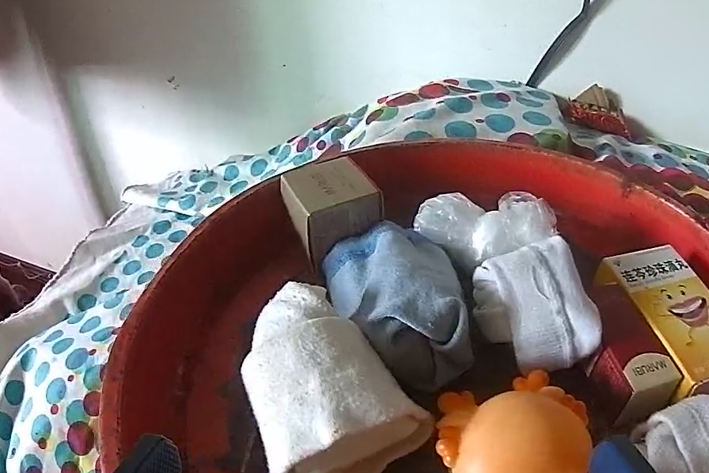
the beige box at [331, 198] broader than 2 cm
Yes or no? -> yes
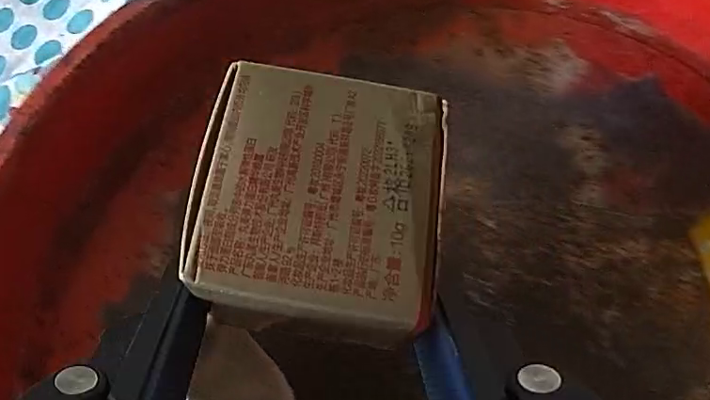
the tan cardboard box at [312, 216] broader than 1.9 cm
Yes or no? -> yes
